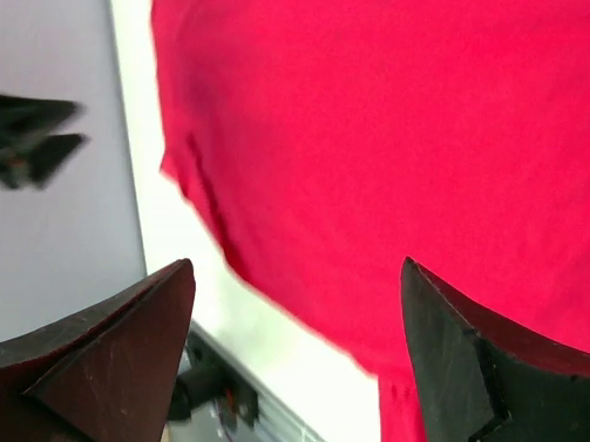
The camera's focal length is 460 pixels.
Of the red shirt at pixel [420, 87] and the point at [69, 236], the lower depth value goes to the red shirt at pixel [420, 87].
The camera's distance to the point at [25, 324] comes out to 32 in.
The red shirt at pixel [420, 87] and the point at [69, 54] are 26 in apart.
